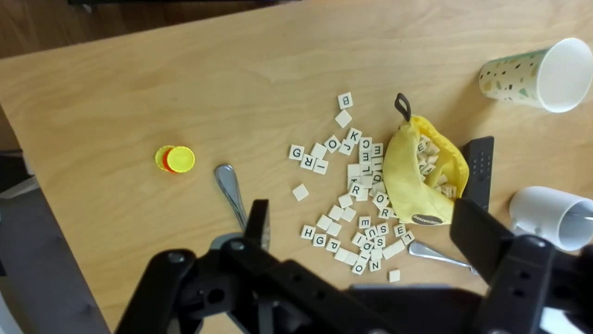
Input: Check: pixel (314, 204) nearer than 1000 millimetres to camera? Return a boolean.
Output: True
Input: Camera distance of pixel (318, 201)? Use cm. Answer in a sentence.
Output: Pixel (318, 201) has a depth from the camera of 49.4 centimetres.
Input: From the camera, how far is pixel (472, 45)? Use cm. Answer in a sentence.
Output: The range from the camera to pixel (472, 45) is 49.8 centimetres.
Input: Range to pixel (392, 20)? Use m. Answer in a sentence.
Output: The depth of pixel (392, 20) is 0.461 metres.
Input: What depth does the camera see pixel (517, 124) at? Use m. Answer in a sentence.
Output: From the viewpoint of this photo, pixel (517, 124) is 0.551 metres away.
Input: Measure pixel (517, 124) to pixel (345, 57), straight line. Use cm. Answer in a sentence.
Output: From pixel (517, 124) to pixel (345, 57) it is 31.5 centimetres.
